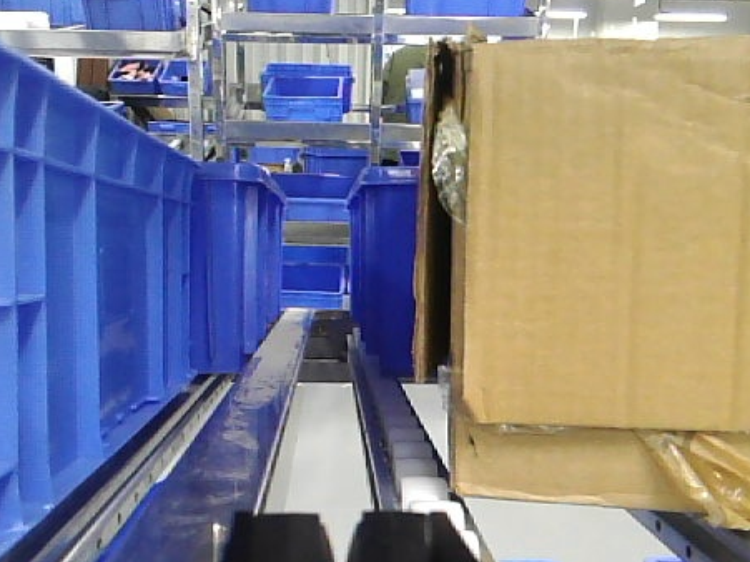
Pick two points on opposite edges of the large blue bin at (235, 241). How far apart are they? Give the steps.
Actual span ≈ 16.2 cm
Edges: (230, 371), (239, 163)
Span in pixels = √((239 - 230)² + (371 - 163)²) = 208 px
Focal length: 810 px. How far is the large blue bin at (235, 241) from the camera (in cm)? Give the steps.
Distance = focal length × actual span / span in pixels = 810 × 16.2 / 208 = 63.1 cm
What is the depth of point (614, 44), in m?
0.32
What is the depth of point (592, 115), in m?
0.31
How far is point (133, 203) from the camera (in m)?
0.42
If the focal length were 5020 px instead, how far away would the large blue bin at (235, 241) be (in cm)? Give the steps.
Distance = focal length × actual span / span in pixels = 5020 × 16.2 / 208 = 391.0 cm
